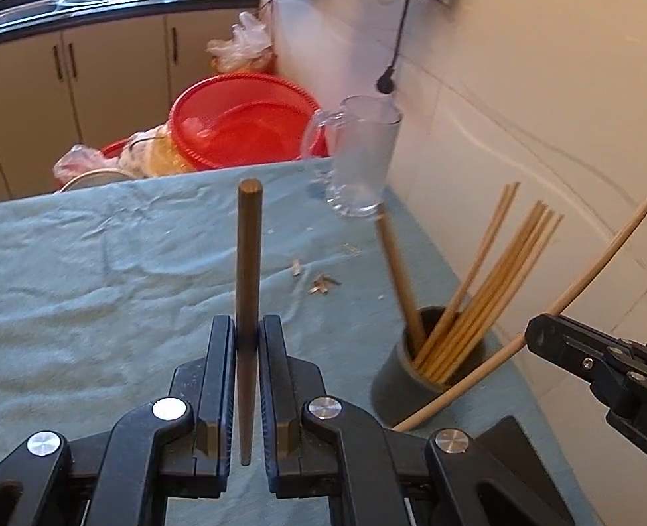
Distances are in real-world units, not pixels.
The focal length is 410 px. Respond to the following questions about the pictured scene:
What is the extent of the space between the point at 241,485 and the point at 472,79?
0.60 meters

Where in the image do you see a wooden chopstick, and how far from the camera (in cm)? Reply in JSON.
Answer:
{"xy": [249, 258], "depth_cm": 11.0}

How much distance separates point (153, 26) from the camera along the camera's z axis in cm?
111.7

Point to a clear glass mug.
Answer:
(359, 158)

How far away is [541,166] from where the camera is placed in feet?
1.58

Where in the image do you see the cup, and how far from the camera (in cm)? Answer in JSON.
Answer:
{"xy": [409, 384], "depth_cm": 31.4}

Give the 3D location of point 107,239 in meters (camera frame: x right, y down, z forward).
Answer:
(-0.269, -0.027, 0.459)

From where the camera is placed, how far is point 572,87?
398mm

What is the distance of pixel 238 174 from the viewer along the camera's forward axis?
0.59 m

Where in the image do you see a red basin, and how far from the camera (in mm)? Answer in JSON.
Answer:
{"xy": [243, 129], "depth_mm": 944}

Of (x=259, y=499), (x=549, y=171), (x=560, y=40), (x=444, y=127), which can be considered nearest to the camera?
(x=259, y=499)

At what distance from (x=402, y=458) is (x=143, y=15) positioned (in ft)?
4.75

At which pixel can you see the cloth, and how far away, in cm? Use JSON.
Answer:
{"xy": [51, 284], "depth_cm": 39.4}

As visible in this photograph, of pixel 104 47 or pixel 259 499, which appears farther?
pixel 104 47

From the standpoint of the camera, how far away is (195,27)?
1185mm

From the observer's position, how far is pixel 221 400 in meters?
0.08

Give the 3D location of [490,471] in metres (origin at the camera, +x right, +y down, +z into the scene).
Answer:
(0.031, 0.038, 0.062)

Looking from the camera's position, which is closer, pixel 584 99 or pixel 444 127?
pixel 584 99

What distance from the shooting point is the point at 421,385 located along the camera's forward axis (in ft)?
1.00

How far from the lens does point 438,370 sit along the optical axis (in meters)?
0.35

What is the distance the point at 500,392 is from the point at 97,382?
0.42 m

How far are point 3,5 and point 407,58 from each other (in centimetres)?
172.5
